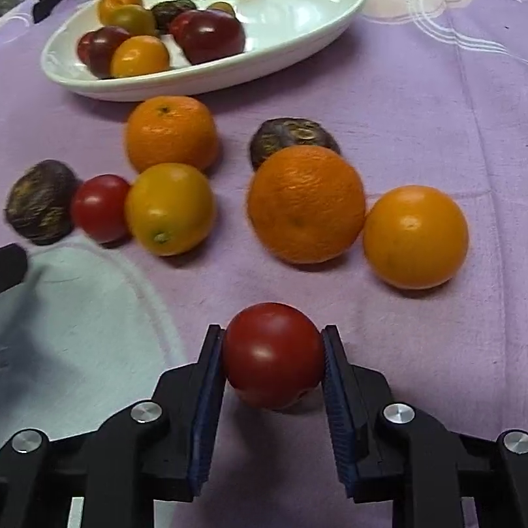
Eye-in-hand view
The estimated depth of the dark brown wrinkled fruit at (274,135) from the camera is 17.6 centimeters.
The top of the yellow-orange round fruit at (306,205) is 3.7 centimeters above the table.
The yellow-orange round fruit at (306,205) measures 4.3 centimeters across.
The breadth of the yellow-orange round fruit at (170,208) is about 3.6 centimeters.
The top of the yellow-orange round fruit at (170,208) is 3.1 centimeters above the table.
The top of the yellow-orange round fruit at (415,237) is 3.1 centimeters above the table.
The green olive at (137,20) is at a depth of 25.7 centimeters.
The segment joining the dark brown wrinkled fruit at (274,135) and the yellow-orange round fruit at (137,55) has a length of 10.9 centimeters.
